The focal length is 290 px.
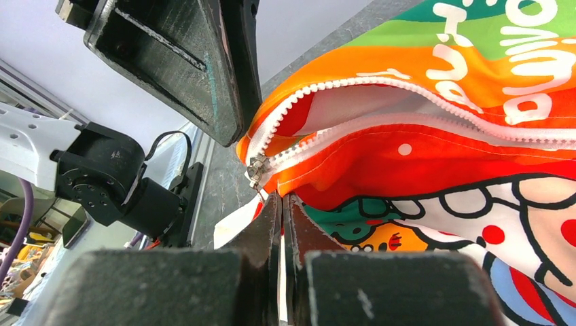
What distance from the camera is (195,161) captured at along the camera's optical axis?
49.0 centimetres

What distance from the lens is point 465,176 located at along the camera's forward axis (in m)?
0.163

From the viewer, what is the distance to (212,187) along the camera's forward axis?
0.396m

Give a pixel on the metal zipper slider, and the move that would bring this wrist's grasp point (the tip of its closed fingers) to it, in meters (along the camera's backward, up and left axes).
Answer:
[256,169], offset (0.006, 0.014, 0.013)

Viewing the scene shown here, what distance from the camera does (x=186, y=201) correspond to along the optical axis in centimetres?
39.2

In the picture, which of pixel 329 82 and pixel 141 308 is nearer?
pixel 141 308

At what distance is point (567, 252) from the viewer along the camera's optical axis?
12.6cm

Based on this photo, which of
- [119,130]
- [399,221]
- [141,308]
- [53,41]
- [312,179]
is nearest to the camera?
[141,308]

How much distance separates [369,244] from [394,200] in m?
0.046

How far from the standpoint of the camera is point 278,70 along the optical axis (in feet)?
1.903

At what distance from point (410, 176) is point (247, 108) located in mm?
108

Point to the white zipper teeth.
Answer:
(352,82)

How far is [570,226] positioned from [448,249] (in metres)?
0.048

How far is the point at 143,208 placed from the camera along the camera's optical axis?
13.63 inches

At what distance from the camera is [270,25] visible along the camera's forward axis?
1.723 ft

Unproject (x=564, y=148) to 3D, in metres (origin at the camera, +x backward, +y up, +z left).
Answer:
(-0.150, 0.008, -0.144)

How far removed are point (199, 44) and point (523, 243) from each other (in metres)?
0.182

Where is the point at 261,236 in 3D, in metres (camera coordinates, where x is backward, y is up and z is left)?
(-0.088, -0.022, 0.007)

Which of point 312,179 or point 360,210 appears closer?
point 312,179
